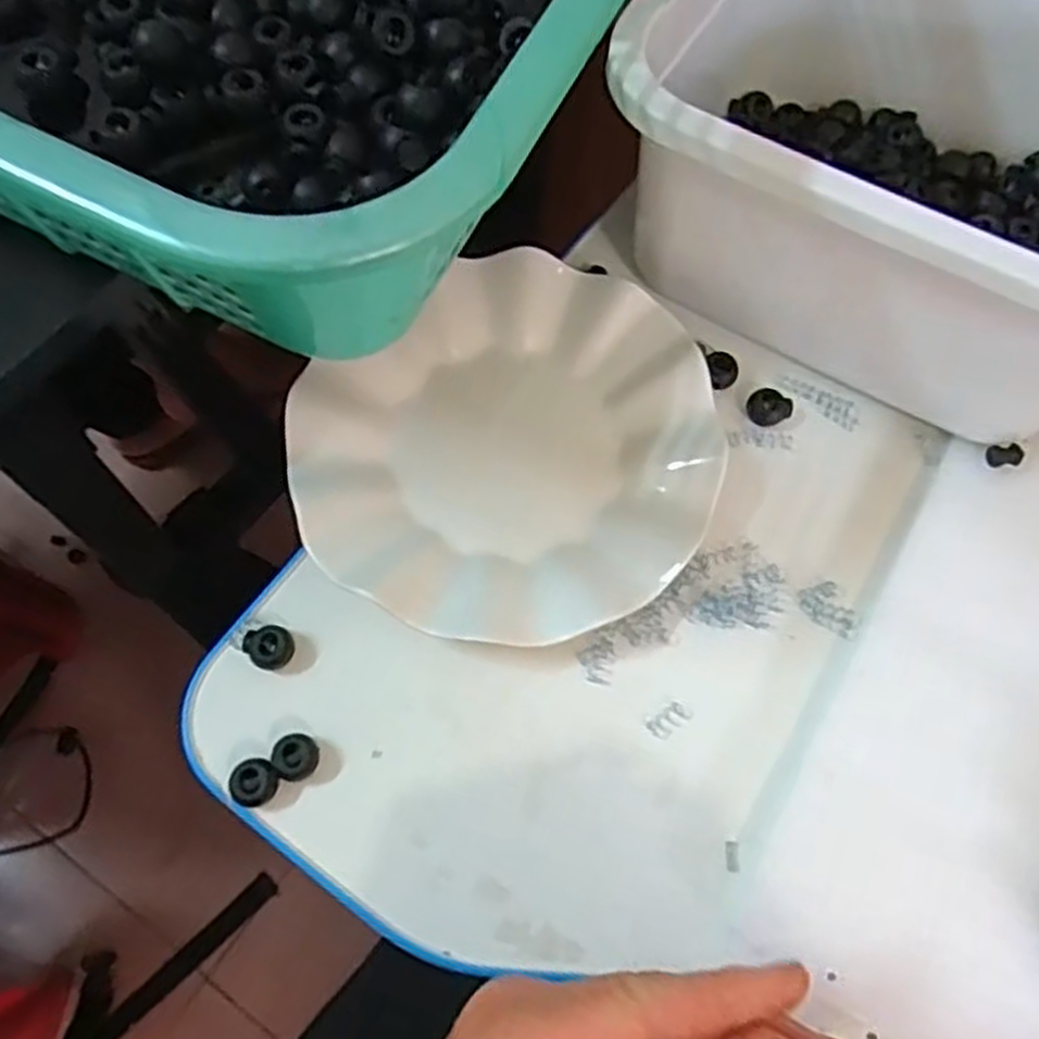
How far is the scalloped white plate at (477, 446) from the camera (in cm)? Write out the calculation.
Opposite edges: (286, 446), (727, 446)
Real span ≈ 19.3 cm
Span in pixels = 727 − 286 = 441 px
Focal length ≈ 870 px
Depth = focal length × real span / span in pixels = 870 × 19.3 / 441 = 38.1 cm
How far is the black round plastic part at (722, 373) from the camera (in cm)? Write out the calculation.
Opposite edges: (714, 351), (724, 390)
Real span ≈ 1.9 cm
Span in pixels = √((724 − 714)² + (390 − 351)²) = 40 px
Depth = focal length × real span / span in pixels = 870 × 1.9 / 40 = 41.3 cm
